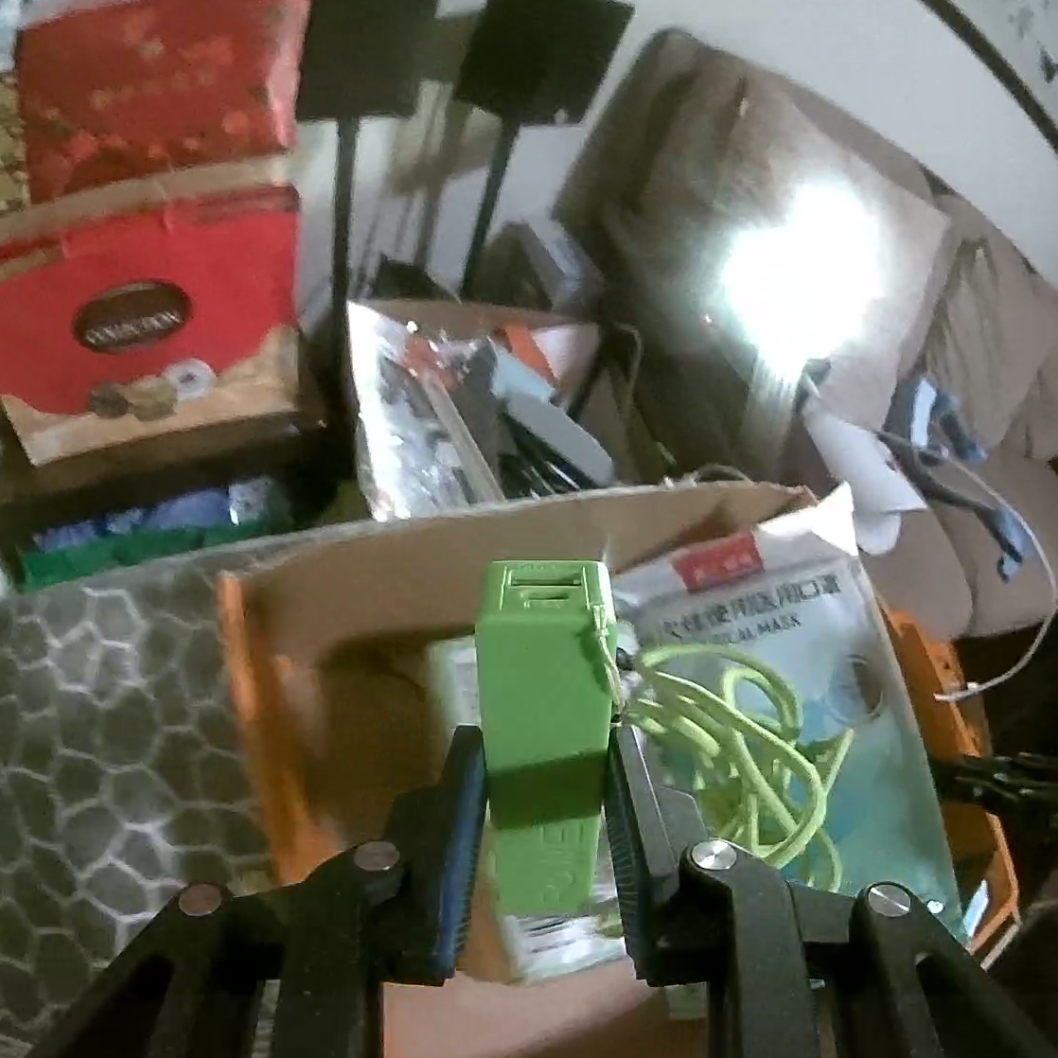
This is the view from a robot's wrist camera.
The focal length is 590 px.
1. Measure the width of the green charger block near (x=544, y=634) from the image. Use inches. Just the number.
0.9
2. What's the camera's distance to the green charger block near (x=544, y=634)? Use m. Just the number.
0.100
